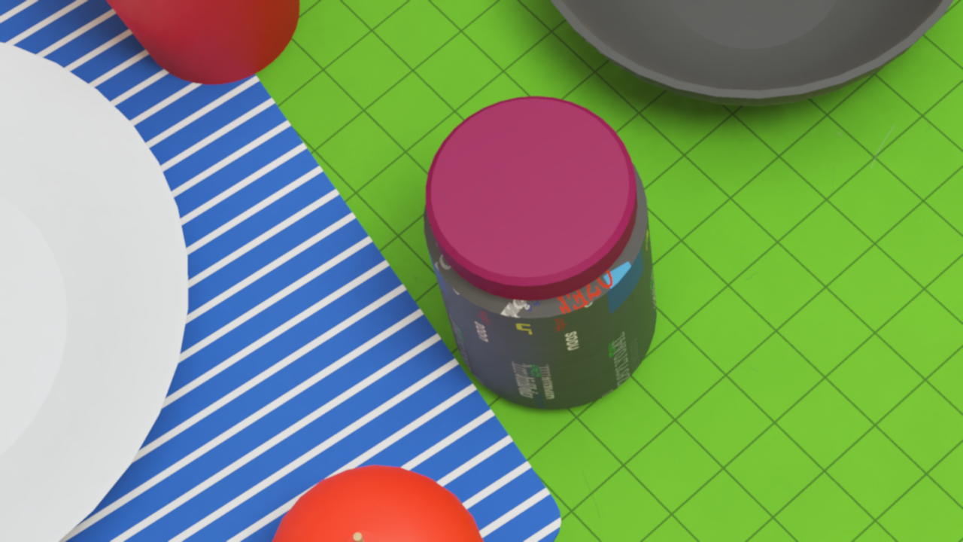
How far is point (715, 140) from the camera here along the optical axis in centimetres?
82.7

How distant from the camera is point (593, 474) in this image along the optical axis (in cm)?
78.1

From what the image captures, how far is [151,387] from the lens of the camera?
785 millimetres

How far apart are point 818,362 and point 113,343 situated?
0.24m

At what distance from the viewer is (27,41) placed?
87.3cm

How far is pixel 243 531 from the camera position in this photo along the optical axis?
0.79 m

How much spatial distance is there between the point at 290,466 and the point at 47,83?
168mm

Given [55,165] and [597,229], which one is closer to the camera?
[597,229]

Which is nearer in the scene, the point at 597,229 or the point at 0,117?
the point at 597,229

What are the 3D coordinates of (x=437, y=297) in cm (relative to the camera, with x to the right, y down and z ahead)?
(-1.5, 0.9, 81.4)

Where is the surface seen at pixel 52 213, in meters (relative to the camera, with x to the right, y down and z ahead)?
(-0.153, -0.021, 0.834)

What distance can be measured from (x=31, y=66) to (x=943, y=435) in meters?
0.35

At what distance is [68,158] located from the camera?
32.86 inches

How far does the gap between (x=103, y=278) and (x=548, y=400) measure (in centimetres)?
16.5

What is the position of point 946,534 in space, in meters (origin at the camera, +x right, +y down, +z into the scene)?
(0.152, 0.086, 0.760)

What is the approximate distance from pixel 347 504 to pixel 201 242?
0.497 ft

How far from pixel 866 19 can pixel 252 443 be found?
264 millimetres

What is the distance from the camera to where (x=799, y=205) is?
81.4cm

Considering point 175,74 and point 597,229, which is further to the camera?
point 175,74

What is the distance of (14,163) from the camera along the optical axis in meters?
0.84

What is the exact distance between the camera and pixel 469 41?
855 mm
